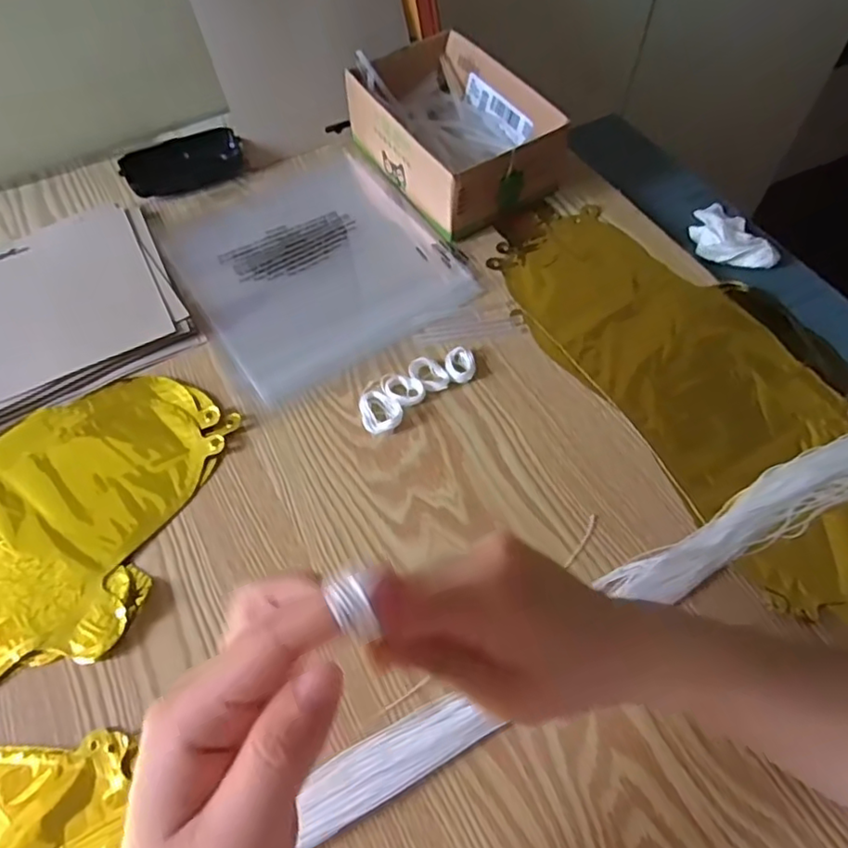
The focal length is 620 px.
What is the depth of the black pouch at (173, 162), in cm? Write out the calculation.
Edges: (120, 175), (240, 145)
Physical span: about 12.2 cm
Span in the image = sqrt((240 - 120)^2 + (175 - 145)^2) = 124 px
Distance = focal length * physical span / span in the image = 620 * 12.2 / 124 = 61.0 cm
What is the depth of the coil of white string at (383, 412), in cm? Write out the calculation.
Edges: (376, 390), (376, 435)
Physical span: about 3.4 cm
Span in the image = 435 - 390 = 45 px
Distance = focal length * physical span / span in the image = 620 * 3.4 / 45 = 46.8 cm
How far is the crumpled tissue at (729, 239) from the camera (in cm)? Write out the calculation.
Edges: (693, 212), (778, 263)
Physical span: about 8.8 cm
Span in the image = sqrt((778 - 693)^2 + (263 - 212)^2) = 99 px
Distance = focal length * physical span / span in the image = 620 * 8.8 / 99 = 55.1 cm
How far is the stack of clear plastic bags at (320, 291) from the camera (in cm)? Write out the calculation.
Edges: (208, 333), (424, 219)
Physical span: about 21.3 cm
Span in the image = sqrt((424 - 208)^2 + (333 - 219)^2) = 244 px
Distance = focal length * physical span / span in the image = 620 * 21.3 / 244 = 54.1 cm
